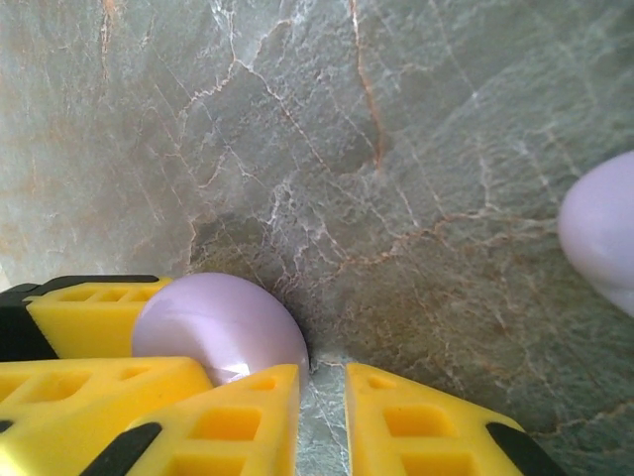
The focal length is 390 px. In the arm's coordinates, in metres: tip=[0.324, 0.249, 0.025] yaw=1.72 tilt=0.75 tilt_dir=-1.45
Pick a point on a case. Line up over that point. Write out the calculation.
Case: pixel (213, 317)
Where the gripper would land: (342, 364)
Gap right in the picture: about -0.022 m
Gap up in the picture: about 0.014 m
Picture right, in the arm's axes = (cos(yaw), sin(yaw)) = (cos(1.72), sin(1.72)) = (-0.149, 0.989)
Picture up, in the arm's axes = (-sin(yaw), cos(yaw)) = (-0.989, -0.149)
Move = gap right * picture right + gap up * picture up = -0.022 * (-0.149, 0.989) + 0.014 * (-0.989, -0.149) = (-0.011, -0.024) m
Target = tip + move = (0.324, 0.249) + (-0.011, -0.024) = (0.313, 0.225) m
Distance to move = sqrt((-0.011)^2 + (-0.024)^2) = 0.026 m
Lined up before the move (within 0.02 m)? 0.026 >= 0.02, so no
